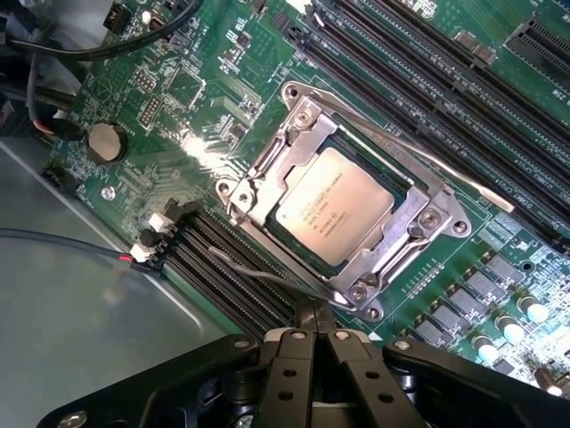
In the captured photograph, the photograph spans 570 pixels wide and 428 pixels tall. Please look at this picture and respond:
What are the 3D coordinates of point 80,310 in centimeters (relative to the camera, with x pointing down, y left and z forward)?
(4.2, 9.4, 15.9)

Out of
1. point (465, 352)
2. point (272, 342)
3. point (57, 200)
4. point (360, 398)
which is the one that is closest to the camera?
point (360, 398)

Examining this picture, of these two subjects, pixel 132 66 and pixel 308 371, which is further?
pixel 132 66

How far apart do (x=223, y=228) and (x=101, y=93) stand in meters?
0.096

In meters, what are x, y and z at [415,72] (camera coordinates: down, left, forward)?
(-0.059, -0.053, 0.141)

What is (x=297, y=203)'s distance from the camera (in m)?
0.159

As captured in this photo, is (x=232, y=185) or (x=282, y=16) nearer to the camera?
(x=282, y=16)

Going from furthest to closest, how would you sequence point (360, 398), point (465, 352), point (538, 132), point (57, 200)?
point (57, 200), point (465, 352), point (538, 132), point (360, 398)

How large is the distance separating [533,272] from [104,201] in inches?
8.43

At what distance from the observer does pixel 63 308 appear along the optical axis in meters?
0.158

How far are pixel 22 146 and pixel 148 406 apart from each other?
196mm

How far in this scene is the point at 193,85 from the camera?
0.554ft

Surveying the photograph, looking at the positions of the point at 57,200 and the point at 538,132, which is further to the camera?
the point at 57,200

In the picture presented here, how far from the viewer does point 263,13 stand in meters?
0.154

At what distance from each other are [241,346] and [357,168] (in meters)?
0.087

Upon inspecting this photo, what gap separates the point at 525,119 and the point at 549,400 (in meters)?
0.104

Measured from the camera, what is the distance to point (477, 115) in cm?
13.7

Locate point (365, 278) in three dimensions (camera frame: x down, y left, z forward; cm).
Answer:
(2.7, -3.7, 15.9)

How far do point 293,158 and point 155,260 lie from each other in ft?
0.290

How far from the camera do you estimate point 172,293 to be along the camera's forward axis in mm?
189

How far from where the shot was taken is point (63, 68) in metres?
0.204

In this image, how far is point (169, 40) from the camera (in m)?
0.156

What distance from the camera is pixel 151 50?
0.171 metres
